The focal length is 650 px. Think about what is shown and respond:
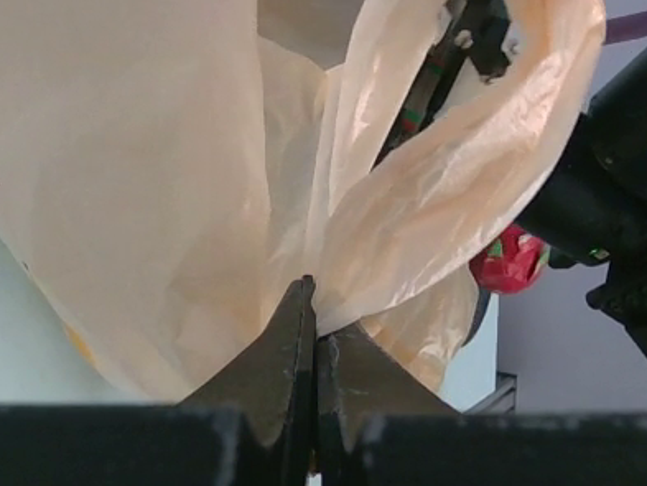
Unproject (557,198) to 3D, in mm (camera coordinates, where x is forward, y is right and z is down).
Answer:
(279, 102, -20)

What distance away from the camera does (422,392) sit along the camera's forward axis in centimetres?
8.6

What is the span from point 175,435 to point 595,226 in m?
0.28

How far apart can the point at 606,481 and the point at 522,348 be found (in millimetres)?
990

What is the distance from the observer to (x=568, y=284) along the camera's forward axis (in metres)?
0.92

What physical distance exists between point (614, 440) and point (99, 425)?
0.088 feet

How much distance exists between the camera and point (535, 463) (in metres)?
0.03

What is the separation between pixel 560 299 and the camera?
932mm

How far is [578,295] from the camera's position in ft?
3.01

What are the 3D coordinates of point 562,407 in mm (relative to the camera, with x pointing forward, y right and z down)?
(947, 349, 240)

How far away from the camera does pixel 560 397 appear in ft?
3.11

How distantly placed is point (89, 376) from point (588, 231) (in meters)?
0.25

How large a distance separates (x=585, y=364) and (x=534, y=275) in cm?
30.8

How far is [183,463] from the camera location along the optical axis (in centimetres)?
3.3

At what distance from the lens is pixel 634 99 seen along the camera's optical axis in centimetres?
25.0

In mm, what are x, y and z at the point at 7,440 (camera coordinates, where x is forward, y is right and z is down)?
(33, -16, 10)

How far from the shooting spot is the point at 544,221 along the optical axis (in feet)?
0.94
